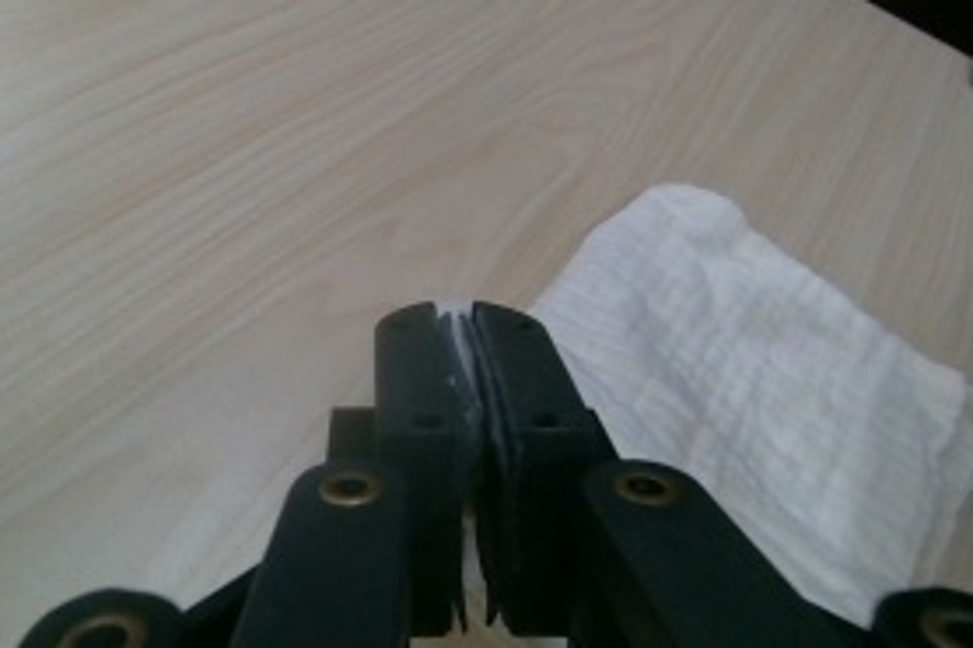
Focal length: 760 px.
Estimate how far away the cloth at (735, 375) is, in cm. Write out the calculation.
True span ≈ 14.6 cm
Edges: (574, 258), (951, 532)
Apparent span = sqrt((951 - 574)^2 + (532 - 258)^2) = 466 px
Distance = focal length * true span / apparent span = 760 * 14.6 / 466 = 23.8 cm
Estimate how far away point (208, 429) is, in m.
0.201
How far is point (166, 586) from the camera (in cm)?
17.6
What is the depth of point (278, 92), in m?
0.289
